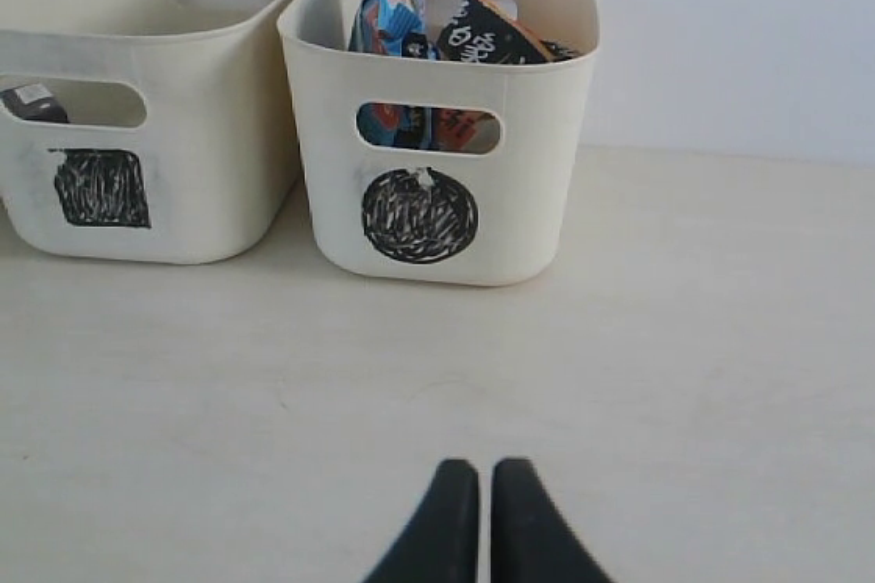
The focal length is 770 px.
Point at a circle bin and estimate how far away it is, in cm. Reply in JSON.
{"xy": [508, 191], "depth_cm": 43.0}
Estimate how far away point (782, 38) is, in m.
0.60
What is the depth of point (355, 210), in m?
0.44
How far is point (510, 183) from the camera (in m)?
0.43
